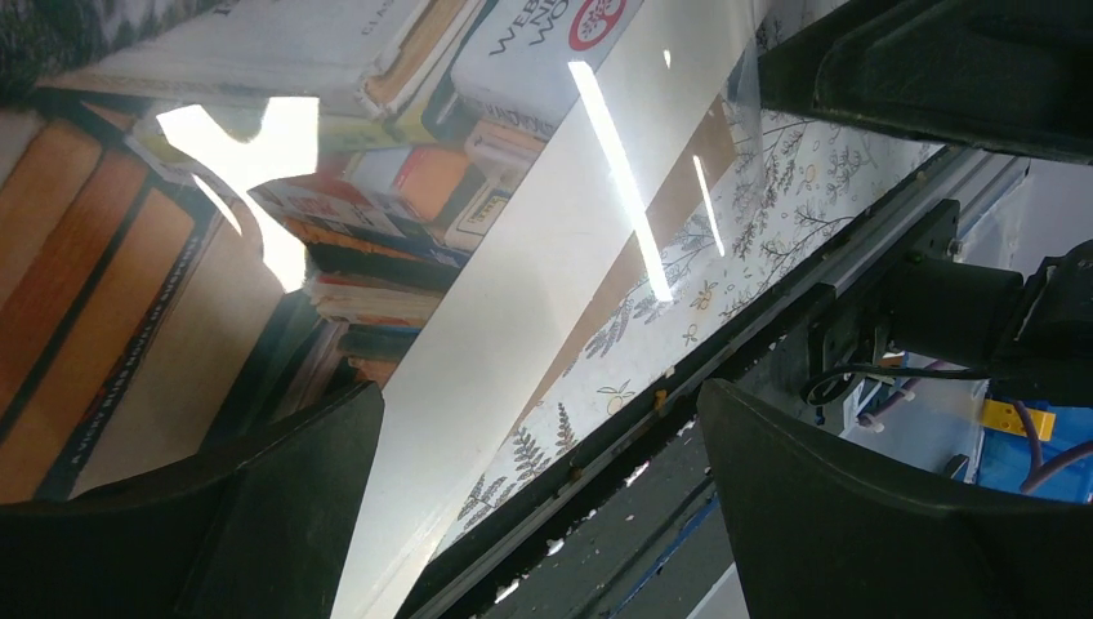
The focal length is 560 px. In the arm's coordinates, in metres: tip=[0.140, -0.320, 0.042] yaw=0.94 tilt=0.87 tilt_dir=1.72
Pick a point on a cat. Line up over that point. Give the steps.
Cat: at (58, 32)
Spot straight below the gripper: (475, 351)
Gap right in the image ≈ -0.083 m
Gap up in the image ≈ 0.080 m
Image right, in the arm's axes = (cos(yaw), sin(yaw)) = (cos(0.94), sin(0.94)) = (0.590, 0.808)
Image up, in the arm's axes = (-sin(yaw), cos(yaw)) = (-0.808, 0.590)
Move = gap right * image right + gap up * image up = -0.083 * (0.590, 0.808) + 0.080 * (-0.808, 0.590) = (-0.114, -0.020) m
Goal = tip + move = (0.140, -0.320) + (-0.114, -0.020) = (0.026, -0.340) m
Distance to move = sqrt((-0.114)^2 + (-0.020)^2) = 0.116 m
Lined up before moving (within 0.02 m)? 0.116 >= 0.02, so no
